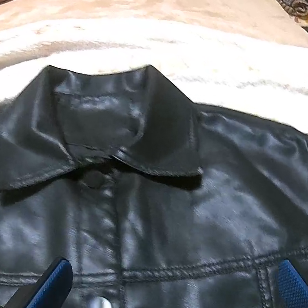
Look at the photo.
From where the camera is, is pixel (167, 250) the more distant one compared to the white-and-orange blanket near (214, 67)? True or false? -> false
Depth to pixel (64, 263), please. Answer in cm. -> 9.9 cm
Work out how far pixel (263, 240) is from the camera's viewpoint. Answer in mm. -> 167 mm
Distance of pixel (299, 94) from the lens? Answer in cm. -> 35.0 cm
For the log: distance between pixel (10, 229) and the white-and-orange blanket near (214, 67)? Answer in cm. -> 32.8 cm
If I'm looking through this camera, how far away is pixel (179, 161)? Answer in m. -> 0.195 m
